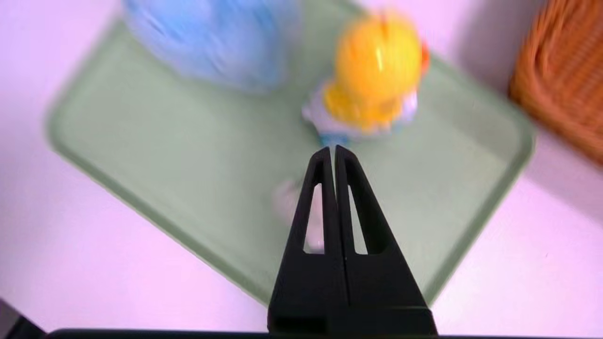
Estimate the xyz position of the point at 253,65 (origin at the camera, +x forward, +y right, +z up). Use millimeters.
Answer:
(223, -37, 78)

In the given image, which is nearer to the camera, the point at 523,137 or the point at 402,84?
the point at 402,84

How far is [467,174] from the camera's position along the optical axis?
27.0 centimetres

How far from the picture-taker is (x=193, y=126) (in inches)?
11.07

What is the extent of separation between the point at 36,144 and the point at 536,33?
1.377 ft

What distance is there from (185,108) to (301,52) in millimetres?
119

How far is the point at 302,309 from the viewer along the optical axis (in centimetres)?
5.9

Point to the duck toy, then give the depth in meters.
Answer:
(371, 80), 0.159 meters

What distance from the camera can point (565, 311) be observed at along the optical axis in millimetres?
262

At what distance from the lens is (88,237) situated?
28.0 cm

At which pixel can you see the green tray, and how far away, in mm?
[156, 155], 281 mm

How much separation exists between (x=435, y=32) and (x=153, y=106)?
0.271 m

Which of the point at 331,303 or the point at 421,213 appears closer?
the point at 331,303

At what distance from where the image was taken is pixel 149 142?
0.282 m

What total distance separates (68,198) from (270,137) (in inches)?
7.80

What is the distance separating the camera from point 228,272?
0.272 m

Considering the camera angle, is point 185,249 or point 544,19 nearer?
point 544,19

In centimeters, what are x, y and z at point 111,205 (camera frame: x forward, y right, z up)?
(28.1, -17.8, -3.1)

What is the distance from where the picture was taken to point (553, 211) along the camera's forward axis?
268 millimetres
